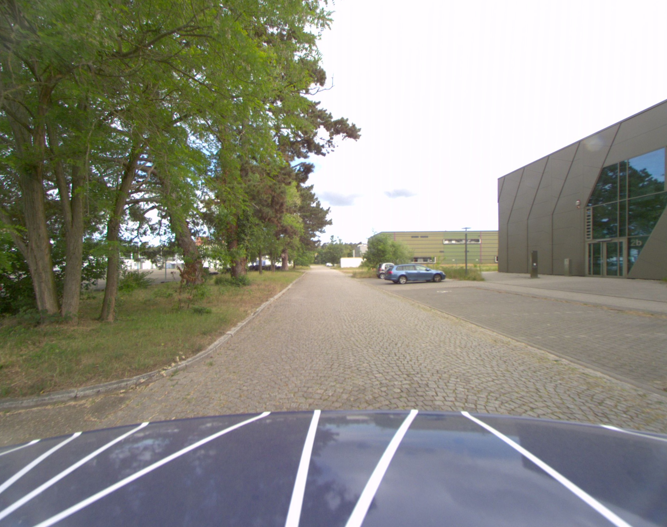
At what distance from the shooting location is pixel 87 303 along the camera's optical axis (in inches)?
257

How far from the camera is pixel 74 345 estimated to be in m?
5.11

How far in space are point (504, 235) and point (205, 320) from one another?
31598mm

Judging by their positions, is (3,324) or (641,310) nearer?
(3,324)

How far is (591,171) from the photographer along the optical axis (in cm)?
2115

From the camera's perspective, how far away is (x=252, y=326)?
8026mm

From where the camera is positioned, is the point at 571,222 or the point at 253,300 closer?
the point at 253,300

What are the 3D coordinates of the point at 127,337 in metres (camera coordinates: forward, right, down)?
(5.65, -4.25, 1.52)

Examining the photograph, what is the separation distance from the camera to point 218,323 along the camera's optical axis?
22.5 feet

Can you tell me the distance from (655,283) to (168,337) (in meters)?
23.0

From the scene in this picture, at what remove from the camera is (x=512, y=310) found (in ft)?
33.8

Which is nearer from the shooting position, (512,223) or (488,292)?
(488,292)

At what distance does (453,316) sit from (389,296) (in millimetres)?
5419

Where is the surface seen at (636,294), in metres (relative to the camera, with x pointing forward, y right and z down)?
(12.75, 12.63, 1.31)

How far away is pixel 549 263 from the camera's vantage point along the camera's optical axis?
24.8 meters

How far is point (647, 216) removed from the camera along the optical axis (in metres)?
37.5

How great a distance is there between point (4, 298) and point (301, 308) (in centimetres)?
783

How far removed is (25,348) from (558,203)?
3059 centimetres

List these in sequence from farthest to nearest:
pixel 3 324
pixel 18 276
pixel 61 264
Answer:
pixel 61 264, pixel 18 276, pixel 3 324

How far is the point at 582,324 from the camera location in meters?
7.99

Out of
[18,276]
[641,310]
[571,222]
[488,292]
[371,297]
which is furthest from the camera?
[571,222]

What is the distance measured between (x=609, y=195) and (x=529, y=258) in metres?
26.1

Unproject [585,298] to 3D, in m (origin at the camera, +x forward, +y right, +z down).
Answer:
(12.36, 10.25, 1.44)
